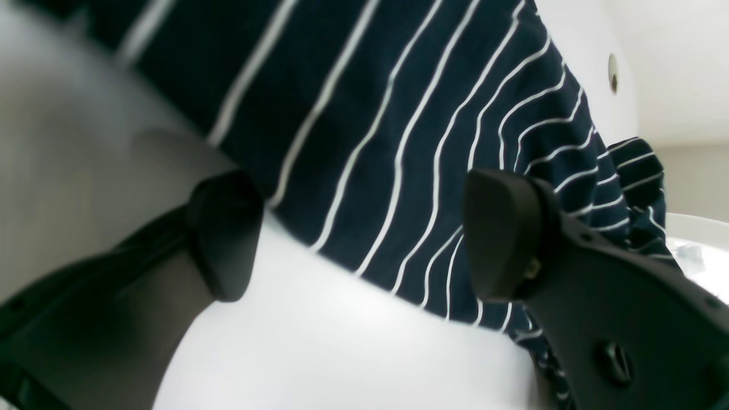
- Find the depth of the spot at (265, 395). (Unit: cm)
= 12.4
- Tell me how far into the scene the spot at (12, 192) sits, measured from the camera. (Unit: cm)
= 7.9
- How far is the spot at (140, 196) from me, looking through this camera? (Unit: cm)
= 9.7
